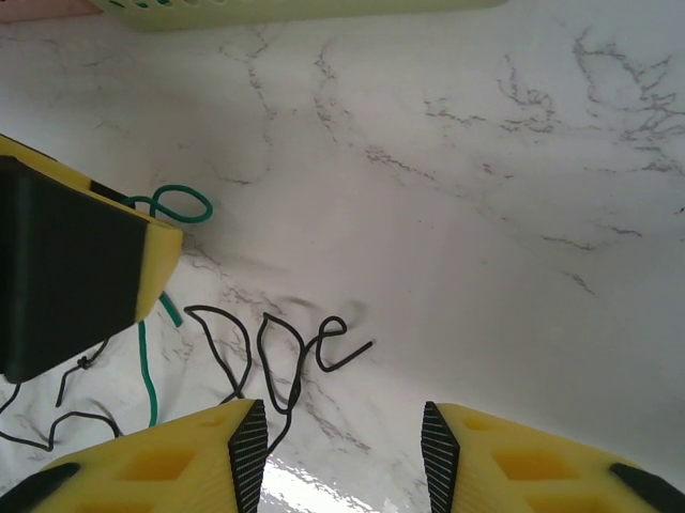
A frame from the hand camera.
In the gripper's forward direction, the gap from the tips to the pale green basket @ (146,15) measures 6.7 inches.
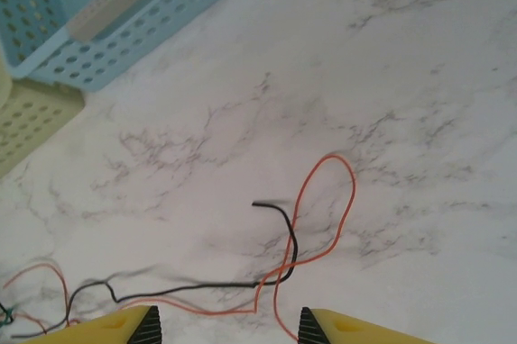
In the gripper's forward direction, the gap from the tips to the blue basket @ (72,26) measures 7.5 inches.
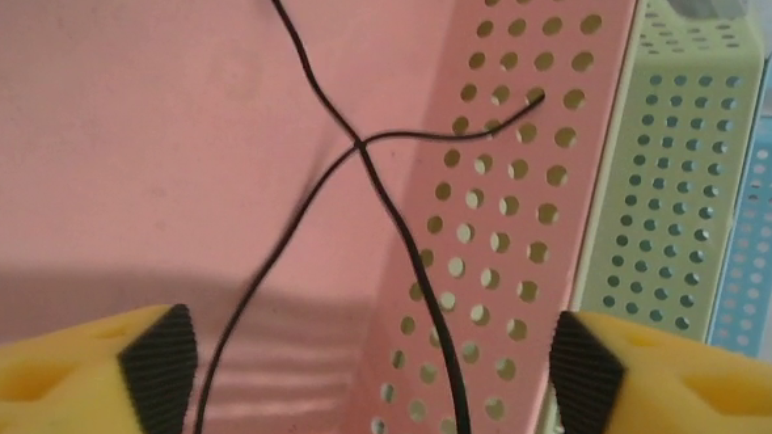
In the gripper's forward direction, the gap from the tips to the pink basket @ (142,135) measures 2.7 inches.
